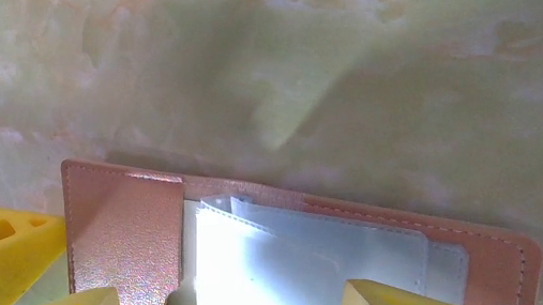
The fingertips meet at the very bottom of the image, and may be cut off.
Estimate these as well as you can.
Input: How deep is the small reddish-brown leather wallet seen at (123, 211) relative to the fingertips, in the gripper's pointing direction?
[a] 13.5 cm
[b] 6.6 cm
Output: [b] 6.6 cm
Input: Is the small reddish-brown leather wallet seen at (123, 211) left or right of the gripper, and by how much?
[a] left: 4.0 cm
[b] right: 4.0 cm
Output: [a] left: 4.0 cm
